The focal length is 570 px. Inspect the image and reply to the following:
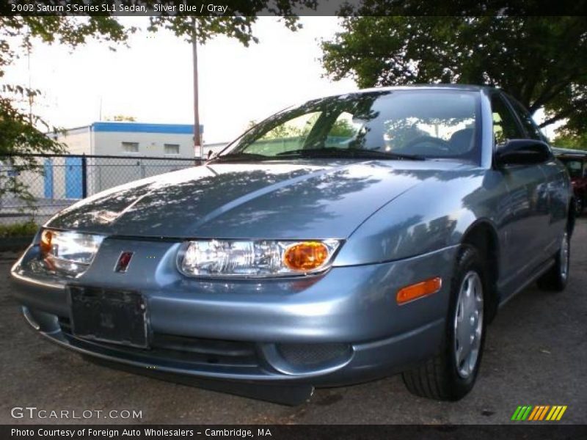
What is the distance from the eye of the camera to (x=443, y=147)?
9.82 feet

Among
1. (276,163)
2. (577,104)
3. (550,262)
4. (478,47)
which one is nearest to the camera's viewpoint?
(276,163)

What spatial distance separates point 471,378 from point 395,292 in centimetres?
88

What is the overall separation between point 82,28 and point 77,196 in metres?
2.94

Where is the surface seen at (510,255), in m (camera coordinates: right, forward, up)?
(1.17, 3.04, -0.19)

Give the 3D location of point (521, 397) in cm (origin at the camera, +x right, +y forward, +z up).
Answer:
(105, 260, -82)

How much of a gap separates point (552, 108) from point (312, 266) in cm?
2479

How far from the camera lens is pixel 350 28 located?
2106 cm

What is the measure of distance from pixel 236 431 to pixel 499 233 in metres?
1.59

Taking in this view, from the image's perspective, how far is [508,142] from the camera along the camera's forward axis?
3.01 meters

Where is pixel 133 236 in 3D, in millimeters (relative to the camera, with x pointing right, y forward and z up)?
(-614, 2176, -64)

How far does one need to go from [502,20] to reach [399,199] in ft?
49.8

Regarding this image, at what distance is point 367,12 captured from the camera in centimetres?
1883

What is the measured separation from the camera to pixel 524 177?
10.9ft

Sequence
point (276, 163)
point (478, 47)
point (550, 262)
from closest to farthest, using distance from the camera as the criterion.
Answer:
point (276, 163) < point (550, 262) < point (478, 47)

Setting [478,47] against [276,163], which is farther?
[478,47]

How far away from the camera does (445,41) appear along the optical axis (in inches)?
709

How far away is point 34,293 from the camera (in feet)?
7.77

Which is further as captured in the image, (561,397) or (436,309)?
(561,397)

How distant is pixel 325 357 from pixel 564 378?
4.99ft

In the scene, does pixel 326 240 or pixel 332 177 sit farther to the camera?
pixel 332 177

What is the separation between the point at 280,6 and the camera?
10.9m

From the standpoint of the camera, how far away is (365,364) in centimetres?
199
